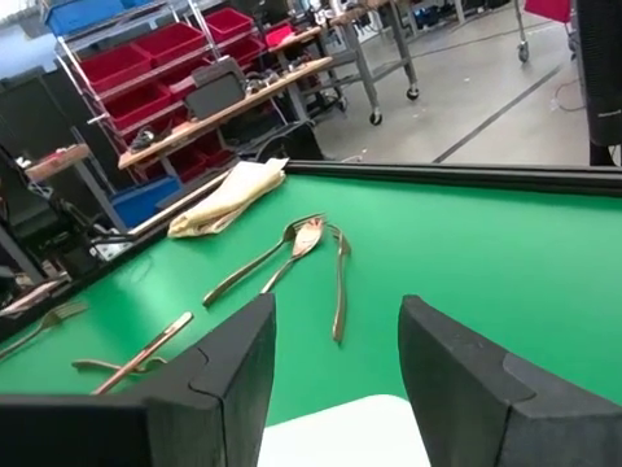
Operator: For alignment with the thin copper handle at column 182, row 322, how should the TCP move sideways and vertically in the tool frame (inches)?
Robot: That's 5.1in to the left and 7.1in down.
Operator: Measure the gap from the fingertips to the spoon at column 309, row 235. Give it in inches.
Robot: 14.8in.
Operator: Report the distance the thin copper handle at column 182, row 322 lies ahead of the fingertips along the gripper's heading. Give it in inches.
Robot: Approx. 10.9in.
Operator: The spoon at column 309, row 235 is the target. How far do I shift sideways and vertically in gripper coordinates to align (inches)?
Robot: Shift 0.1in to the right and 4.5in down.
